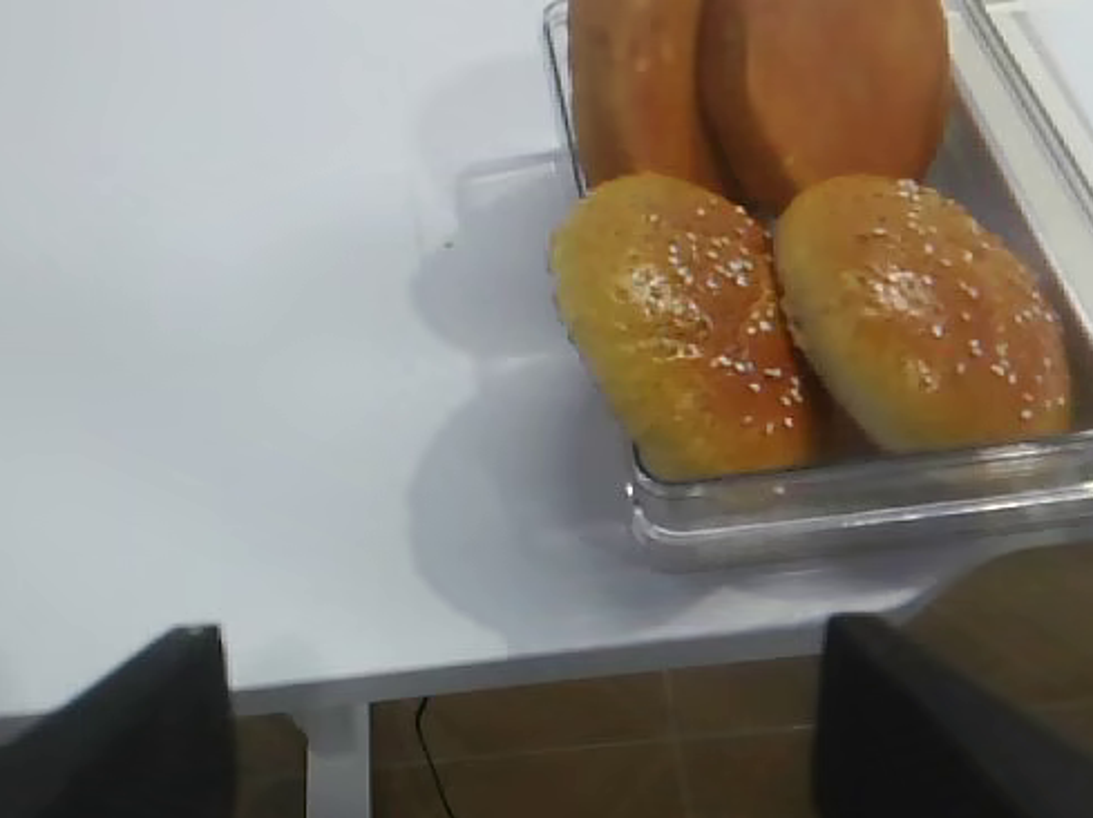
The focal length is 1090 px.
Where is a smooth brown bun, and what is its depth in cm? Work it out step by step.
Position in the image: (922, 322)
Edges: (898, 181), (945, 447)
Size in pixels = sqrt((945 - 898)**2 + (447 - 181)**2) = 270 px
True size ~ 6.8 cm
Distance from the camera = focal length * true size / size in pixels = 1090 * 6.8 / 270 = 27.5 cm
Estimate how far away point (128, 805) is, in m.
0.09
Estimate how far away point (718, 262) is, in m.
0.27
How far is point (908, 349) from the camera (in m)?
0.25
